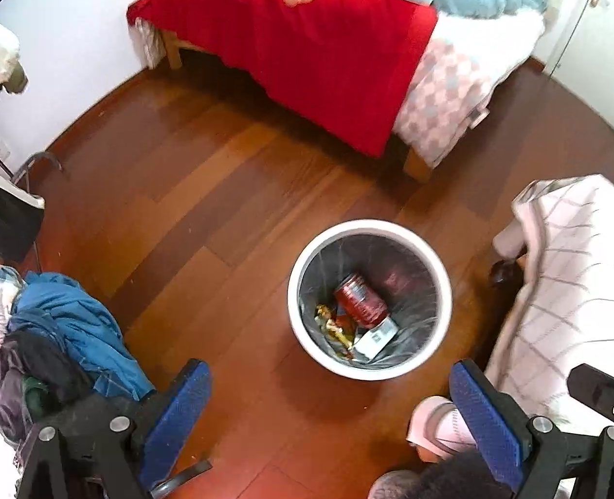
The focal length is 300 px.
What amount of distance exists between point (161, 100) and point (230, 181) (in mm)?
678

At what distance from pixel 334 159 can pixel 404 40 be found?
0.436 metres

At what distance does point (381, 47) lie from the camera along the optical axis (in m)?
0.551

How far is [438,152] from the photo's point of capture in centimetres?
62.5

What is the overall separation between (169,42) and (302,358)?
5.028ft

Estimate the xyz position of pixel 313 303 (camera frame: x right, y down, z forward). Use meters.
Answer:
(0.011, 0.101, 0.562)

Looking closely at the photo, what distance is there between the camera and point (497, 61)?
1.459 feet

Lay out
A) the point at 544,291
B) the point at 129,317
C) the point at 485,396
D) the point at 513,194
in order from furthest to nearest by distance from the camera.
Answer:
the point at 513,194, the point at 129,317, the point at 544,291, the point at 485,396

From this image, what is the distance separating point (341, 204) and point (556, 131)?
1350mm

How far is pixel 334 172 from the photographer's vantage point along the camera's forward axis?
86.2cm

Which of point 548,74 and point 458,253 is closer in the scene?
point 458,253

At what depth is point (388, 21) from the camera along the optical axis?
1.646 ft

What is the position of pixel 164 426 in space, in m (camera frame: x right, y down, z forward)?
(-0.045, 0.053, 0.073)

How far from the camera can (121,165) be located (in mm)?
917

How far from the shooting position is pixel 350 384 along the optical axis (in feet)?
1.946

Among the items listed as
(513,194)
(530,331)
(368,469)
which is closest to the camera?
(530,331)

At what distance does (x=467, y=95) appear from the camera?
1.619 feet

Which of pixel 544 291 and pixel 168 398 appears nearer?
pixel 168 398

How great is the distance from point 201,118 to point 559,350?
1201 millimetres

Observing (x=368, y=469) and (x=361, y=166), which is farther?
(x=361, y=166)

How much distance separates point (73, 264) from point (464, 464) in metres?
1.064

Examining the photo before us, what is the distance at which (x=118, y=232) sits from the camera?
2.570 feet

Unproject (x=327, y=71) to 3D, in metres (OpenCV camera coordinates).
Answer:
(0.045, -0.467, 0.682)
